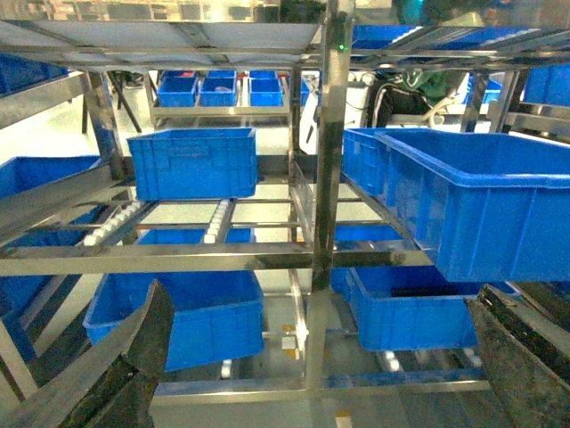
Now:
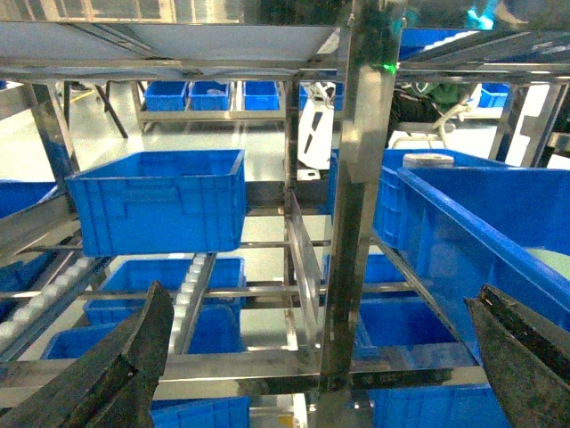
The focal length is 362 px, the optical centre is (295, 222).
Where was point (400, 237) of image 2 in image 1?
[377, 185]
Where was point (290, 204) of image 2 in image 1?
[293, 174]
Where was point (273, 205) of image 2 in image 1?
[279, 175]
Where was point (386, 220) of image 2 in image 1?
[367, 175]
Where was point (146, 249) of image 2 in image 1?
[184, 195]
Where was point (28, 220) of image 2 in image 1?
[85, 180]
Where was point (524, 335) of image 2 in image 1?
on the gripper
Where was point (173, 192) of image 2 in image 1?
[206, 149]
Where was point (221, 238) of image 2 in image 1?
[241, 186]
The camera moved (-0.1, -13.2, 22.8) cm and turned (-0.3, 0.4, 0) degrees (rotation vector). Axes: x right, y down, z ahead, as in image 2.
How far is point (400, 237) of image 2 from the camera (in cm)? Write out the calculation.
Match in image 1: (377, 185)
Lens distortion: small
With the camera's turn undone = (377, 185) rotated by (0.3, -0.4, 0) degrees = (374, 183)
Shift in y = 183 - 237 = -54 px
Pixels from centre = 183 - 222 = -39 px
Depth = (focal length × move down - pixels from centre × move ahead) / shift = (362 × (-13.2) - (-39) × 22.8) / (-54) = (-4778.4 - (-889.2)) / (-54) = -3889.2 / (-54) = 72.0 cm
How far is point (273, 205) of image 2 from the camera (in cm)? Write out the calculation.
Match in image 1: (279, 175)
Lens distortion: small
With the camera's turn undone = (279, 175) rotated by (0.3, -0.4, 0) degrees = (276, 173)
Shift in y = 173 - 205 = -32 px
Pixels from centre = 173 - 222 = -49 px
Depth = (focal length × move down - pixels from centre × move ahead) / shift = (362 × (-13.2) - (-49) × 22.8) / (-32) = (-4778.4 - (-1117.2)) / (-32) = -3661.2 / (-32) = 114.4 cm
